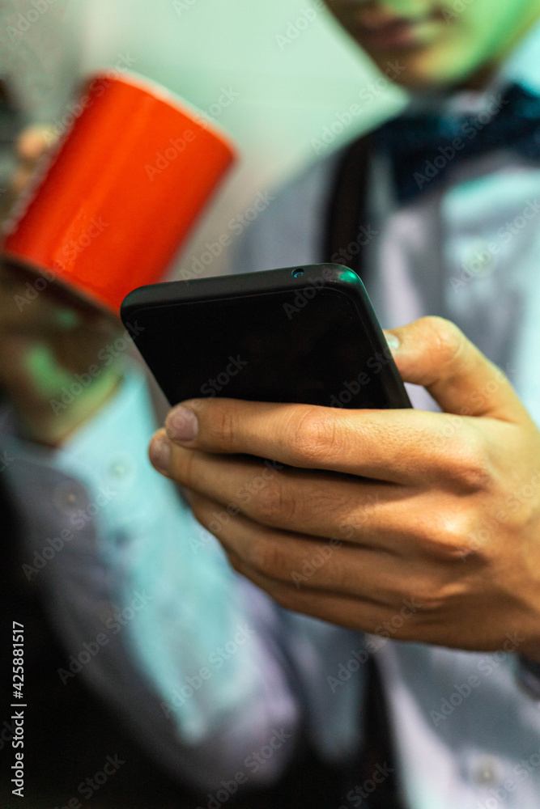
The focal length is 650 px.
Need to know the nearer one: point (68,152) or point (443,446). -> point (443,446)
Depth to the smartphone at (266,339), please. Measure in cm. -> 17.4
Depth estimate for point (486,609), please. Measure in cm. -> 19.3
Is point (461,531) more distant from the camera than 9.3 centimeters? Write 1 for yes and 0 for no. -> 1
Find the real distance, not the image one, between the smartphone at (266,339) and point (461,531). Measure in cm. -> 7.3
